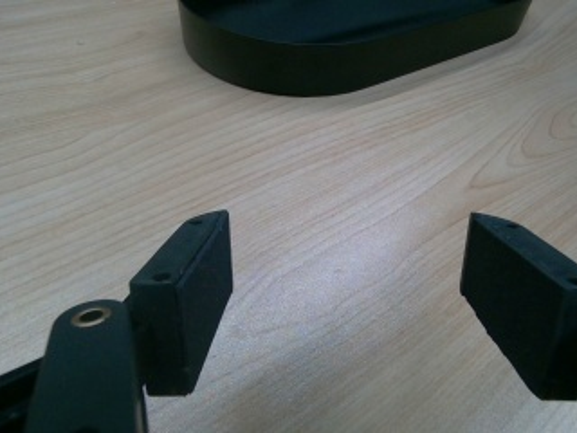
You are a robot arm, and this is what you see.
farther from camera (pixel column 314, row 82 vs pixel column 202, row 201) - pixel column 314, row 82
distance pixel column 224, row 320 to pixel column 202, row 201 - 2.2 inches
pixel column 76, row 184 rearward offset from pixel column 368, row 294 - 1.2 inches
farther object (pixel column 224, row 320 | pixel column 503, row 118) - pixel column 503, row 118
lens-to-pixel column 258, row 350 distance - 5.1 inches
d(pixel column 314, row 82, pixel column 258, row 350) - 6.0 inches
